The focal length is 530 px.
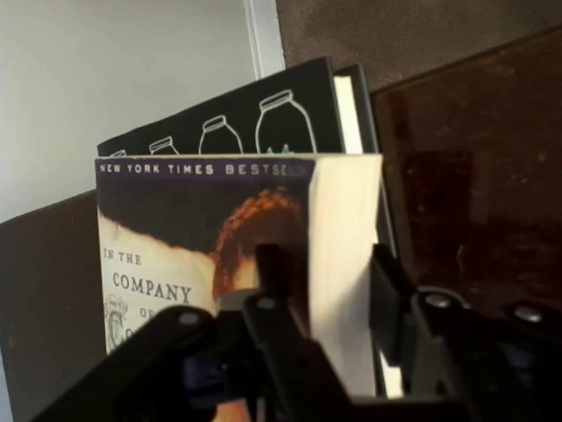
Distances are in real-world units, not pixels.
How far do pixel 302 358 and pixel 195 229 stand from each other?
3.81 inches

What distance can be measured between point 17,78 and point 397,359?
76.2 centimetres

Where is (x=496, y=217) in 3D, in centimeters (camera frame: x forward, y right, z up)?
(18.6, 7.1, -0.2)

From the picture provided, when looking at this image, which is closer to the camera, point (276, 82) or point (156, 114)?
point (276, 82)

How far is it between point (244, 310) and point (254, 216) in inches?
1.81

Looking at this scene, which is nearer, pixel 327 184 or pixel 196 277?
pixel 327 184

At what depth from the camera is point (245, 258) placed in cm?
17.0

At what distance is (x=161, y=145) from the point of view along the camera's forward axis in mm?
236

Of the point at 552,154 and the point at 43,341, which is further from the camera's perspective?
the point at 43,341

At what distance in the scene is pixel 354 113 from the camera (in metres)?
0.19

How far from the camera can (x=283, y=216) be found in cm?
15.4

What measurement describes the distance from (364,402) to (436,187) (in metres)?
0.12

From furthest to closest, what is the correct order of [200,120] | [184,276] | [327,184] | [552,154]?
[200,120]
[184,276]
[552,154]
[327,184]

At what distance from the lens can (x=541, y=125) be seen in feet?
0.57

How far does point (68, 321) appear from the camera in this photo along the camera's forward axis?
36.9 centimetres

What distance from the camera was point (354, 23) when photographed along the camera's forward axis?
1107 mm

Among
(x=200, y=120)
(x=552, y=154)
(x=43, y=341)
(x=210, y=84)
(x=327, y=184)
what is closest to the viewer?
(x=327, y=184)

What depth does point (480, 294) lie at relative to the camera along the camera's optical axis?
0.630 feet

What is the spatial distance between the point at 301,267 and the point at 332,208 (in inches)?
0.72

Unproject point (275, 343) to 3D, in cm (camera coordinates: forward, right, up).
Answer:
(10.4, -0.1, -2.6)

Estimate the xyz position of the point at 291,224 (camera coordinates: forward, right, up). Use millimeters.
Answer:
(152, 3, -4)

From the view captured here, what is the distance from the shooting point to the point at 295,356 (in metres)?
0.10

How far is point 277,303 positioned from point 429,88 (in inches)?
4.19
